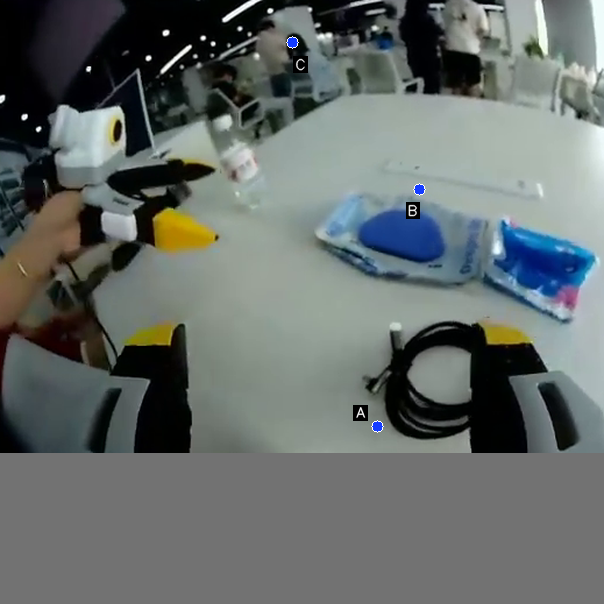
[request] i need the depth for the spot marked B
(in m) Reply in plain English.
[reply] Maybe 0.358 metres.
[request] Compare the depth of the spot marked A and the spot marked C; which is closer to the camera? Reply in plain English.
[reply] The spot marked A is the nearer one.
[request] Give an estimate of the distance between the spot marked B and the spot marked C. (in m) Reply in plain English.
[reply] Around 2.593 metres.
